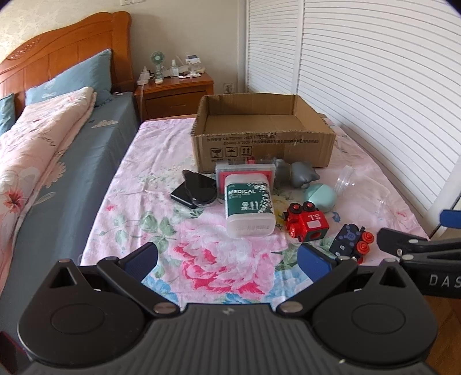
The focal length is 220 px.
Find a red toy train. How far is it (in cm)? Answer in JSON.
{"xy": [305, 222], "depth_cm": 26.2}
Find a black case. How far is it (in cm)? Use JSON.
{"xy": [197, 189], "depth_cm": 32.5}
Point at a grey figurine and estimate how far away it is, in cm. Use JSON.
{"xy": [297, 173], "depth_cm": 32.4}
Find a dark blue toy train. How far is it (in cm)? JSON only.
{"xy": [350, 241], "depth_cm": 23.4}
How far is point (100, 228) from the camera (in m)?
0.29
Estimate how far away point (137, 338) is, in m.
0.04
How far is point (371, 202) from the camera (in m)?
0.32
